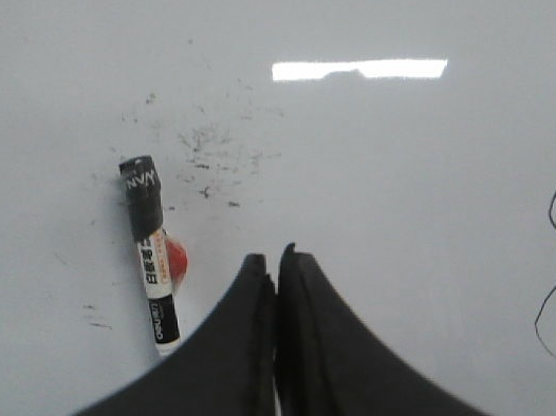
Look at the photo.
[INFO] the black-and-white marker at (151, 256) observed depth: 12 inches.
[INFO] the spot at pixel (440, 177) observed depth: 13 inches.
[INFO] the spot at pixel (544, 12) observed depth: 12 inches.
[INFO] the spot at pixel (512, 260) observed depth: 14 inches.
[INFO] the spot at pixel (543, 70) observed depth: 13 inches.
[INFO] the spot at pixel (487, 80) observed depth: 13 inches.
